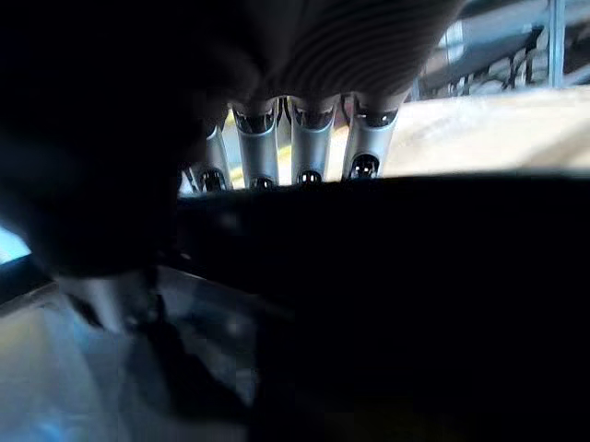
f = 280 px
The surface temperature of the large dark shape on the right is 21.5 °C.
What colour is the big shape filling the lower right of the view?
Black
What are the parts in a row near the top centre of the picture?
Robot fingers
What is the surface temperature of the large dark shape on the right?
Its surface temperature is 21.5 °C.
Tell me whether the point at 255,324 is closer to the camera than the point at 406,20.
no
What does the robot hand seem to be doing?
Reaching around or gripping a dark object
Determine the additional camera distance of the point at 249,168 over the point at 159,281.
2.1 cm
